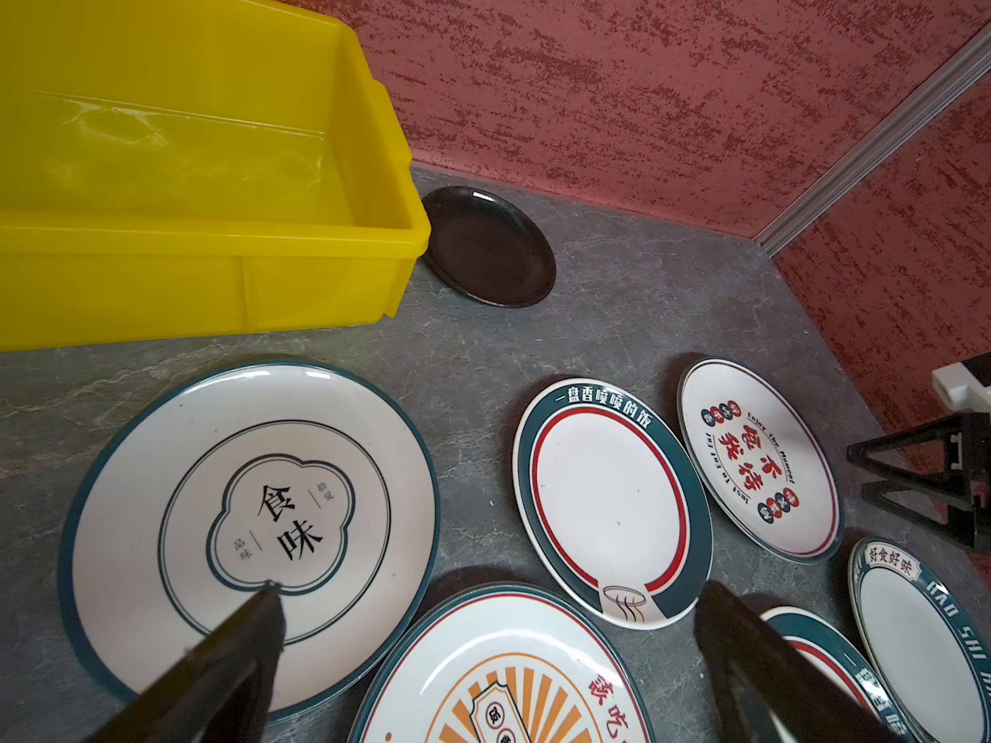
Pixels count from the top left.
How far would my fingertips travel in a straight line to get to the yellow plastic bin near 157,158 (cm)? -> I'd put it at 39 cm.
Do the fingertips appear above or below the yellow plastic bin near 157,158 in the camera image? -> The fingertips appear below the yellow plastic bin near 157,158 in the camera image.
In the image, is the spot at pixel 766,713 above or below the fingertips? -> The spot at pixel 766,713 appears below the fingertips in the image.
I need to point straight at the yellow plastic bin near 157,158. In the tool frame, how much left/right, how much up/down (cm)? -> Go 25 cm to the left and 8 cm up.
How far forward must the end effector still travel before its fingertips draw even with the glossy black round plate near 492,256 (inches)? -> 14 in.
